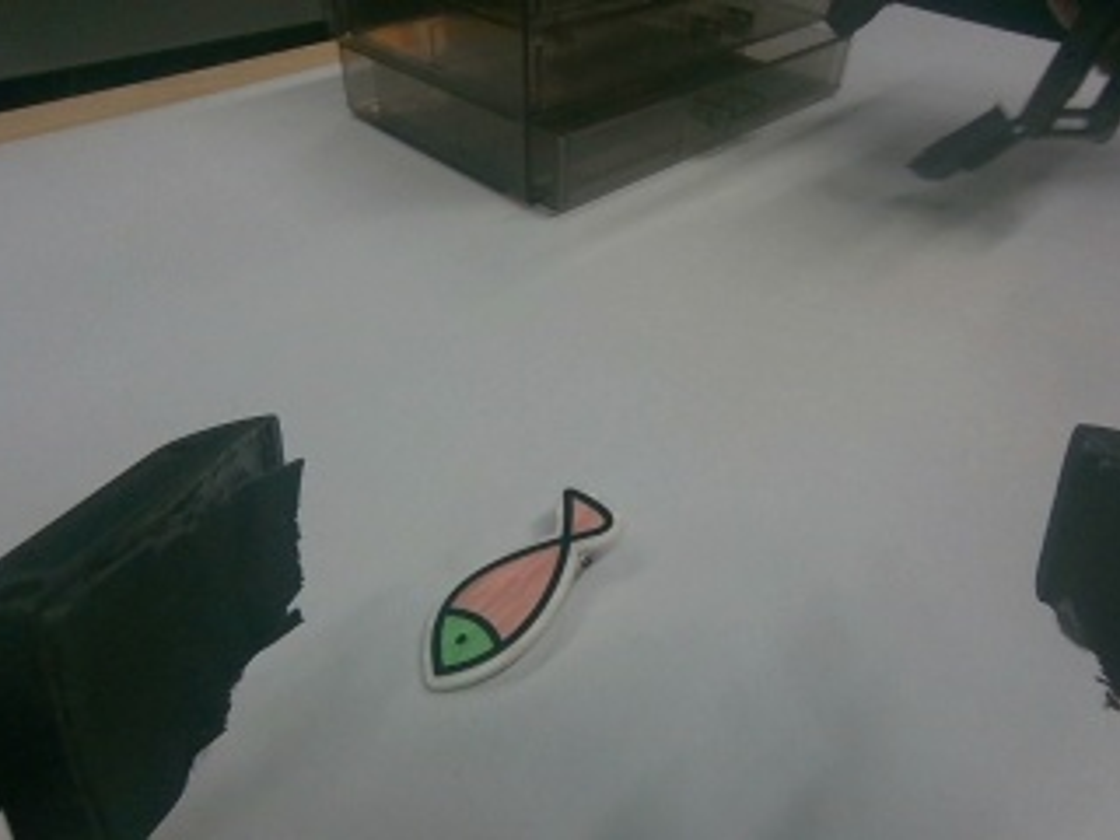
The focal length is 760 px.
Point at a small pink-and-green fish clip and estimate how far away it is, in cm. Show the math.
Location: (495, 617)
Edge pixels: (427, 683), (603, 507)
Size in pixels = √((603 - 427)² + (683 - 507)²) = 249 px
True size ≈ 5.6 cm
Depth = focal length × true size / size in pixels = 760 × 5.6 / 249 = 17.1 cm
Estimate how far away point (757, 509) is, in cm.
20.2
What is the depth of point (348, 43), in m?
0.353
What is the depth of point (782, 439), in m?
0.223
